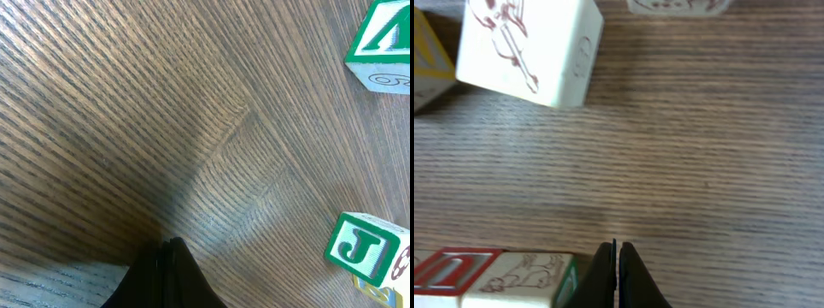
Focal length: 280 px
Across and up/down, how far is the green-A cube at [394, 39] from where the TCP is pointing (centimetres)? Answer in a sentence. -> It needs 9.1 centimetres right and 6.6 centimetres up.
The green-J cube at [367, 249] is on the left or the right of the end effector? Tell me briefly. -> Should be right.
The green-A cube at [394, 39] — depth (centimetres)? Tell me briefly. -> Roughly 10.7 centimetres from the viewpoint.
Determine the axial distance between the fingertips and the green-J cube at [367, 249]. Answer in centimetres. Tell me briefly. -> Roughly 3.8 centimetres.
